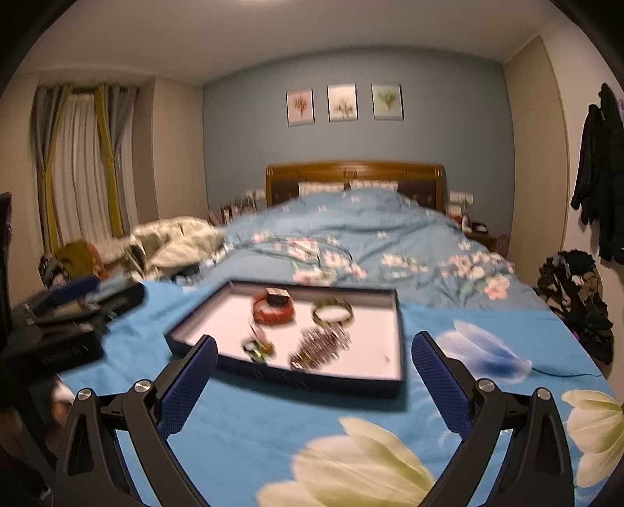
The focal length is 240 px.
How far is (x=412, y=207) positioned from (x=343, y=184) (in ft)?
2.329

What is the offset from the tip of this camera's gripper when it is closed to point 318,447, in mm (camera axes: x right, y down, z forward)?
(3, 117, 38)

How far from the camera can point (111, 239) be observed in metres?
1.844

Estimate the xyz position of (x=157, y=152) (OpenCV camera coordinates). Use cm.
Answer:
(-167.4, -126.5, 193.5)

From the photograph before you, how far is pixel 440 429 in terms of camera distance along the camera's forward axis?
6.43 inches

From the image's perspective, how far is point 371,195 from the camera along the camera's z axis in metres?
1.834

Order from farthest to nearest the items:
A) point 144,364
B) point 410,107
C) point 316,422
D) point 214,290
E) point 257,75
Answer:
point 257,75, point 410,107, point 214,290, point 144,364, point 316,422

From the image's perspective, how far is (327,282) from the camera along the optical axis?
69.8 cm

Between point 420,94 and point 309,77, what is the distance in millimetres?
1168

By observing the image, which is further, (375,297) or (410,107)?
(410,107)

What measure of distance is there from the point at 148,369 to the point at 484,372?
1.404 feet

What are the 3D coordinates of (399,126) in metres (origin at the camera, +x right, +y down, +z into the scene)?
(0.836, -1.398, 1.920)

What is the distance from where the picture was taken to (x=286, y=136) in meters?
2.285

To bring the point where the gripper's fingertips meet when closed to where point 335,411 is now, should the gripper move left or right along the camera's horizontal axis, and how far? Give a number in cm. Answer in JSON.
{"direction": "right", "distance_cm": 2.0}

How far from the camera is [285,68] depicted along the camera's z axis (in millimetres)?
1957

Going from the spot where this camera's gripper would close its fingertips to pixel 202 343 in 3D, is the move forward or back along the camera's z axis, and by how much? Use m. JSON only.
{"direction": "back", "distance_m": 0.039}

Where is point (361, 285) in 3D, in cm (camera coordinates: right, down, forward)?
(14.2, 4.5, 70.5)

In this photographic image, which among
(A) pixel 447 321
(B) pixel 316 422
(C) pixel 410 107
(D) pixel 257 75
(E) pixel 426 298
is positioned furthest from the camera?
(D) pixel 257 75

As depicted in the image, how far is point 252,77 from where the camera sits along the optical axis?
2086 mm

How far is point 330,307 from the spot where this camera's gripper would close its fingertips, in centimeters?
25.3

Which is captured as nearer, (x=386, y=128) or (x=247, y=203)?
(x=386, y=128)

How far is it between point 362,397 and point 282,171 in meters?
2.500

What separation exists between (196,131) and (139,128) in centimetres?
77.7

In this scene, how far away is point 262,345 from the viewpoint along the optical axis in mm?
292

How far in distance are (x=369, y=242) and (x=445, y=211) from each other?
1483mm

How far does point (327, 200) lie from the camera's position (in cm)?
194.9

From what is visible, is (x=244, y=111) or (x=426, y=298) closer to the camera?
(x=426, y=298)
